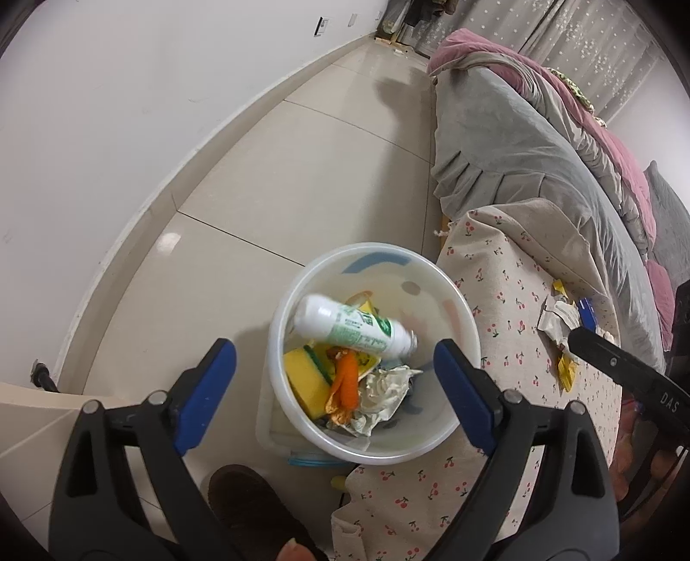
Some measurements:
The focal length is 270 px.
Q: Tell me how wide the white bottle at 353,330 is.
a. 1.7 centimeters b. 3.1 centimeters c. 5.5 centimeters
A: b
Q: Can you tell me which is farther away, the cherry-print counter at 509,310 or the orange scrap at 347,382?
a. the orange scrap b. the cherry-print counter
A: b
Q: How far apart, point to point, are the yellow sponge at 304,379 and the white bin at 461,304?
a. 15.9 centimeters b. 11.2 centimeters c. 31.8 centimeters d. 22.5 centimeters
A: a
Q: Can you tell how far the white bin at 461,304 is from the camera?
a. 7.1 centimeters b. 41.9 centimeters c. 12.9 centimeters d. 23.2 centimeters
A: d
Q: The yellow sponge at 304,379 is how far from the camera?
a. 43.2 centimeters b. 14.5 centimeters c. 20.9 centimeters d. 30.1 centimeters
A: c
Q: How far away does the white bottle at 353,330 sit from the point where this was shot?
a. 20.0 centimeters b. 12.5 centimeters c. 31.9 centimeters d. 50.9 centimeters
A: a
